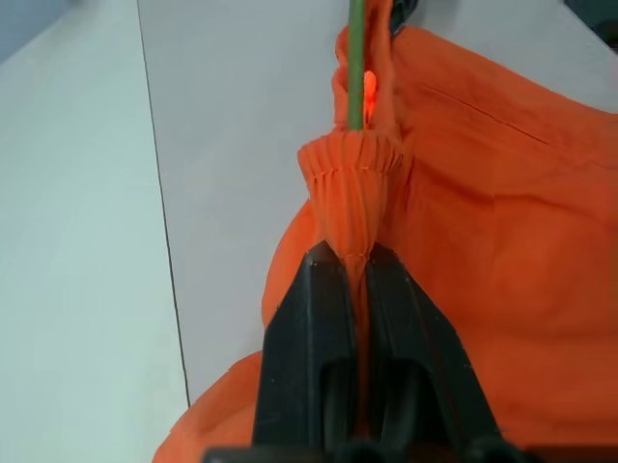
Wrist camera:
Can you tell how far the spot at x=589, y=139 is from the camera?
8.0 inches
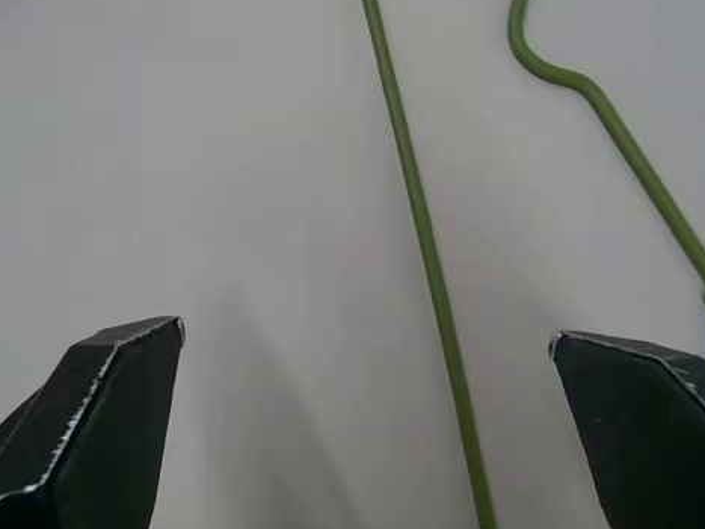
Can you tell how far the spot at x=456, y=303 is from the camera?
5.6 inches
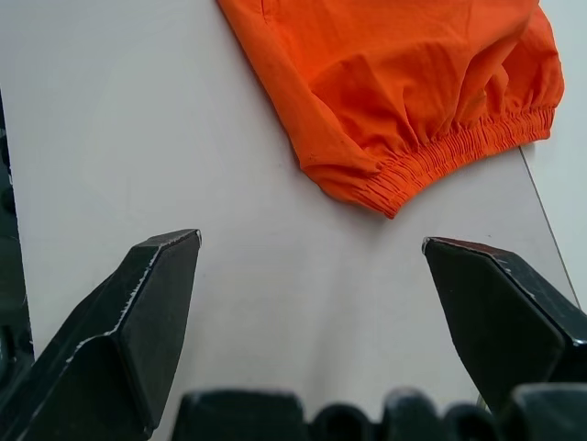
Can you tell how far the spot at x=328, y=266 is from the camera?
8.0 inches
